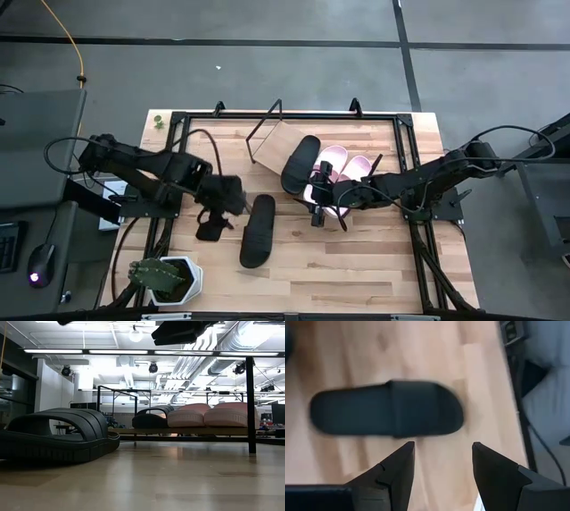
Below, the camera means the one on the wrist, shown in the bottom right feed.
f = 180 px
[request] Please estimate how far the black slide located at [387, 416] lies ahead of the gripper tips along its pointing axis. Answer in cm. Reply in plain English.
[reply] Depth-wise, along the approach, the black slide located at [387, 416] lies in front of the fingers by 18.9 cm.
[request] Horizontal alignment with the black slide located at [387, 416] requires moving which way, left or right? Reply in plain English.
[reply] Relative to my fingers, the black slide located at [387, 416] is on my left.
